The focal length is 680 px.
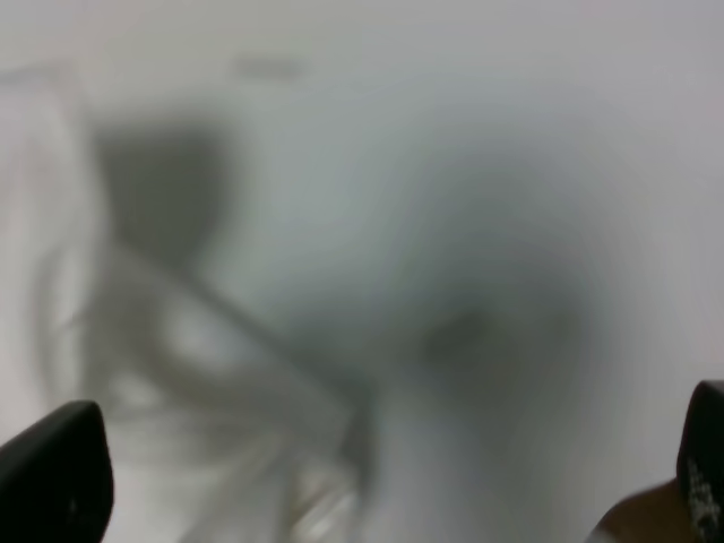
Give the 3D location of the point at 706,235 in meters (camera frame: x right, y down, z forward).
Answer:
(0.176, -0.021, 0.361)

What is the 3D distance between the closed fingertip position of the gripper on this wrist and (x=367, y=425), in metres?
0.176

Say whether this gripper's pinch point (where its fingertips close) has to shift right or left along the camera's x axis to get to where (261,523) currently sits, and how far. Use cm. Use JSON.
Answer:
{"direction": "left", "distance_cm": 4.6}

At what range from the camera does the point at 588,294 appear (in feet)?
1.102

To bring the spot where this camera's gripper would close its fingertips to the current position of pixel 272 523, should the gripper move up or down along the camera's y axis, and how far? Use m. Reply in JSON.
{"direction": "down", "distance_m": 0.070}

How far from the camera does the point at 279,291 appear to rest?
0.285m

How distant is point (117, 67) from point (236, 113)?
4.8 centimetres

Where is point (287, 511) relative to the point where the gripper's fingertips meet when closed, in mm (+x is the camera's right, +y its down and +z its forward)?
(-37, 66, 158)

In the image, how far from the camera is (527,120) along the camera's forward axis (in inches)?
13.08

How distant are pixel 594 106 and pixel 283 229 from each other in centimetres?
17.4

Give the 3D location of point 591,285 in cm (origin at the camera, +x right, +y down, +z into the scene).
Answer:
(10.8, 0.5, 33.7)

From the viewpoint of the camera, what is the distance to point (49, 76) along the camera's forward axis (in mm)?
259

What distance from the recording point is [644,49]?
0.362 metres

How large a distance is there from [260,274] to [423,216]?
79 millimetres

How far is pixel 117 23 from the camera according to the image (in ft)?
0.889

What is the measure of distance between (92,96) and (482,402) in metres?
0.208

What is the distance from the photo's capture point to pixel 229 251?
27.8cm

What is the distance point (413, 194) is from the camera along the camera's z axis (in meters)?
0.309

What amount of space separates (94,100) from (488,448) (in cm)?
22.2

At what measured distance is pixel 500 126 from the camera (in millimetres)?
326

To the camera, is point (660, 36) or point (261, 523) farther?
point (660, 36)

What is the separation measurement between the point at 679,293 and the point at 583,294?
5.6 cm

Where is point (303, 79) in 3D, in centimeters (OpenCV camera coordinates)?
(-2.8, -8.5, 29.6)
